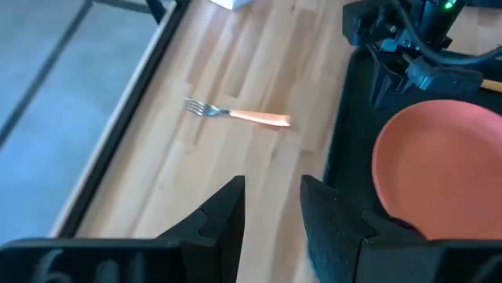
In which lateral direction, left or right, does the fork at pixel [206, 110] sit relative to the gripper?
Left

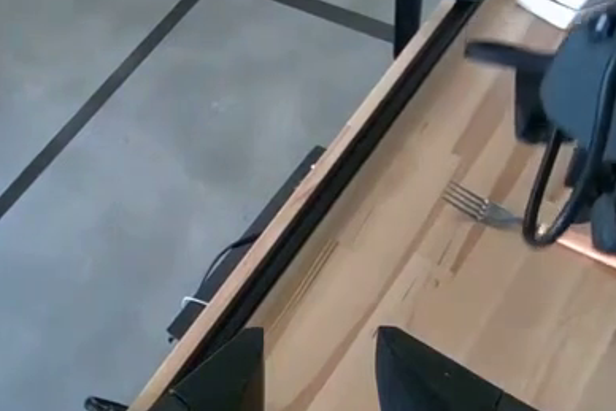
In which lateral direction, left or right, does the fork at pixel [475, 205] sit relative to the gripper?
Right

